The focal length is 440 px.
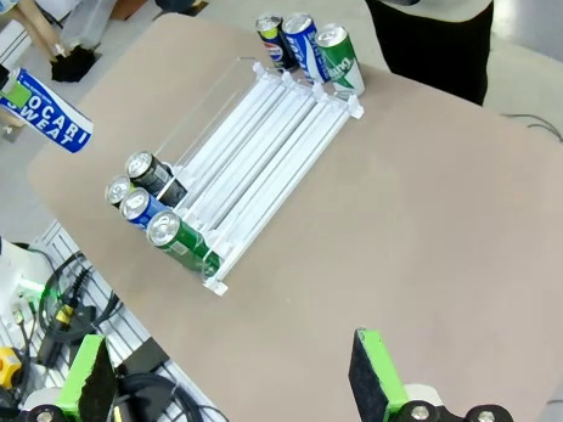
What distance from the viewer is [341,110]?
0.73 meters

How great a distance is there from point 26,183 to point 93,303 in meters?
2.12

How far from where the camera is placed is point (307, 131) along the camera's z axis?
2.410 ft

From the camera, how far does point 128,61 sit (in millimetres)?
1071

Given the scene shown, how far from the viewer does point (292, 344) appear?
0.58 meters

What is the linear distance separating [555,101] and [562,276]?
1.38 metres

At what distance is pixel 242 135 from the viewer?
781 mm

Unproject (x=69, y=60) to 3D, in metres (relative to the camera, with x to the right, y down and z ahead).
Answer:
(-1.518, -1.100, 2.827)

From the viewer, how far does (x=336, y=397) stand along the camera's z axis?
0.53m

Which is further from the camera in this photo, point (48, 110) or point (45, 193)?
point (45, 193)

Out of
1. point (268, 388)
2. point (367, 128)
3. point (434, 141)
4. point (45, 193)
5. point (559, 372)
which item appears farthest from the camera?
point (45, 193)

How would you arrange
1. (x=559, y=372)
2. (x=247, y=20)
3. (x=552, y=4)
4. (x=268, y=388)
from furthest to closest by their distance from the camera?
(x=247, y=20) → (x=552, y=4) → (x=268, y=388) → (x=559, y=372)

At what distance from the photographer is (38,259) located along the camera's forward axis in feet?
3.29

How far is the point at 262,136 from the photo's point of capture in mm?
764

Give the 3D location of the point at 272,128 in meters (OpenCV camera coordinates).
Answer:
(-0.014, -0.144, 0.765)

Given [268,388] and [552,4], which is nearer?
[268,388]

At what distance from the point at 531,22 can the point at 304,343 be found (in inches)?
75.97

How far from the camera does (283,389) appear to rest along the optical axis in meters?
0.56

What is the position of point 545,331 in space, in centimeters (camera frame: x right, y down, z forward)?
(33.2, 14.9, 47.2)

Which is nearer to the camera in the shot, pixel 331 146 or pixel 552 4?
pixel 331 146

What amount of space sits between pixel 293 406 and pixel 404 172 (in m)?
0.37

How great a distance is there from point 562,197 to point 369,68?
39.9 centimetres

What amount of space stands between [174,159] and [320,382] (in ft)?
1.64
